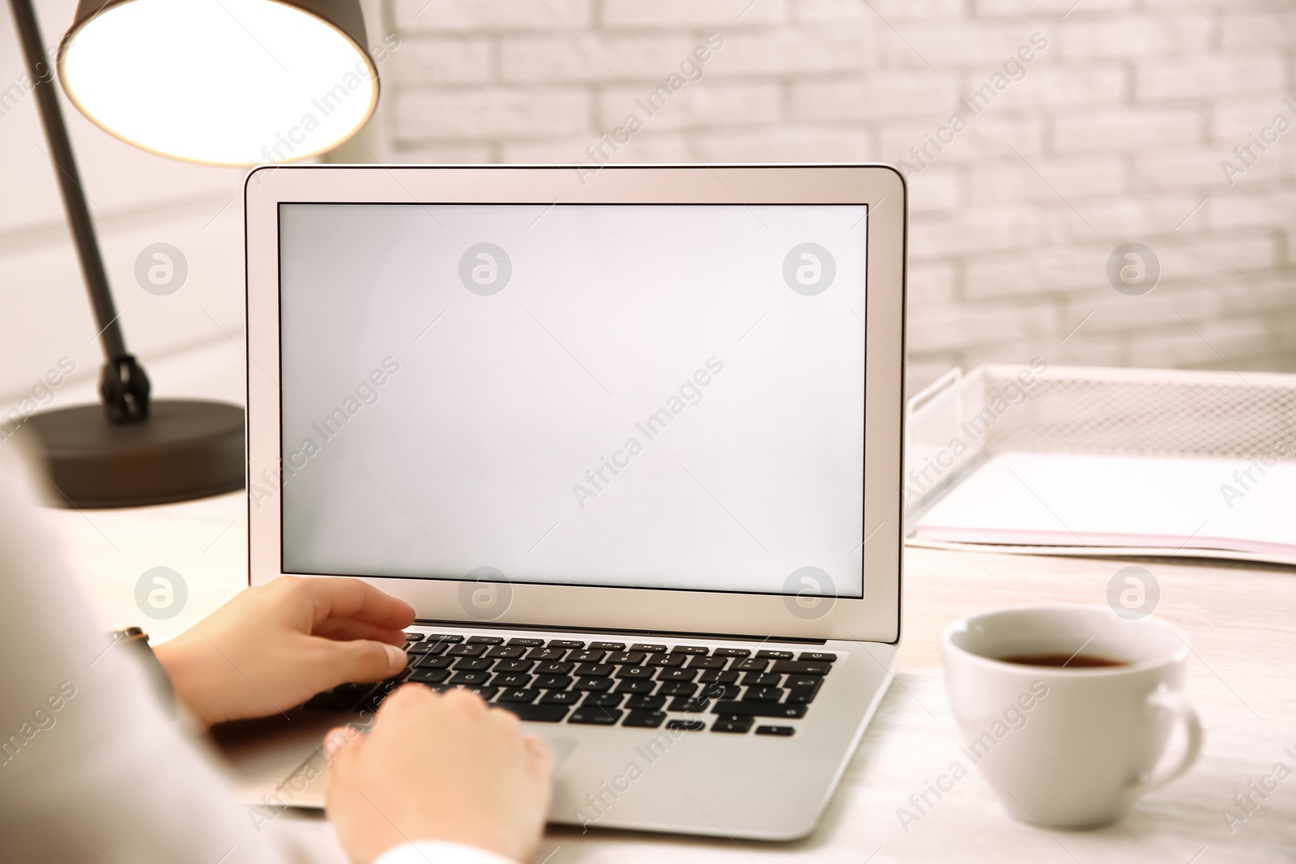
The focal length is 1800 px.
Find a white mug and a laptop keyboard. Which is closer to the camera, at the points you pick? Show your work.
White mug: at (1068, 710), depth ~ 67.1 cm
Laptop keyboard: at (609, 680), depth ~ 80.5 cm
Comparison: 67.1 < 80.5
Closer to the camera: white mug
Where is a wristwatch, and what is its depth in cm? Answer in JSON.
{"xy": [149, 665], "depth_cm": 75.1}
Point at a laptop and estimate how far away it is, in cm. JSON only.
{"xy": [593, 466], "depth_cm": 89.4}
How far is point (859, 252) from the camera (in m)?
0.858
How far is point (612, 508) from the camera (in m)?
0.889
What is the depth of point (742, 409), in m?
0.875
